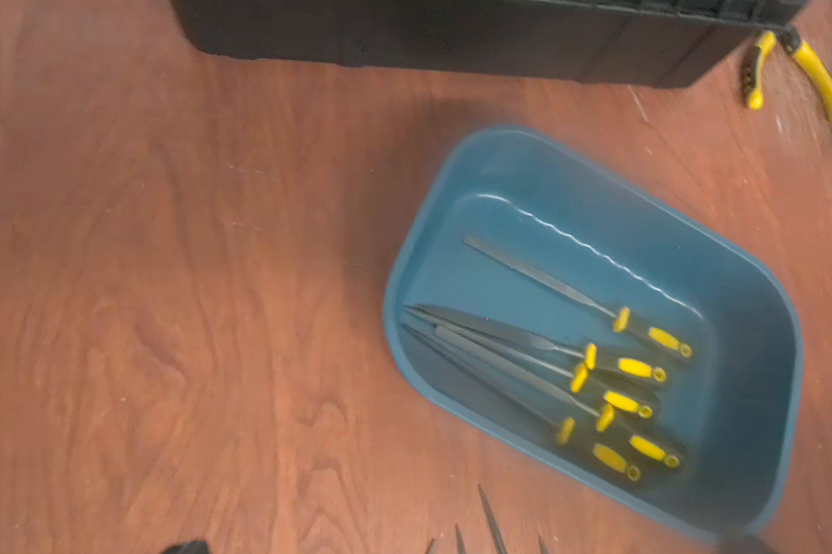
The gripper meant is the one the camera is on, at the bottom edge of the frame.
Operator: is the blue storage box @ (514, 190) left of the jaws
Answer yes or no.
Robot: no
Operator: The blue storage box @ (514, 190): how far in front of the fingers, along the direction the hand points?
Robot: 28.7 cm
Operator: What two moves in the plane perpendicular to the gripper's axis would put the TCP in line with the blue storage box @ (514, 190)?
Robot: right: 3.1 cm, then down: 5.0 cm
